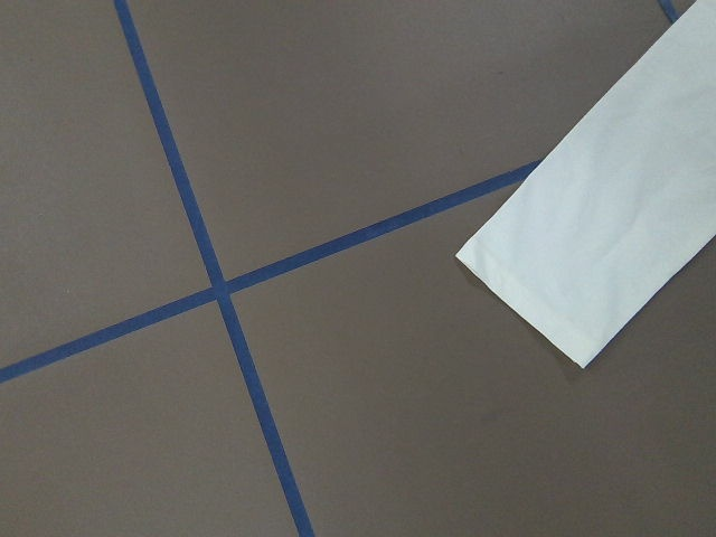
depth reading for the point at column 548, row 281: 0.373 m
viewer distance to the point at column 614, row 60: 0.399 m
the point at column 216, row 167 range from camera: 0.395 m
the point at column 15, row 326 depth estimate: 0.384 m
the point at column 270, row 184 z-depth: 0.392 m
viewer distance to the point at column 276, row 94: 0.401 m
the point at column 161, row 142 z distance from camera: 0.398 m
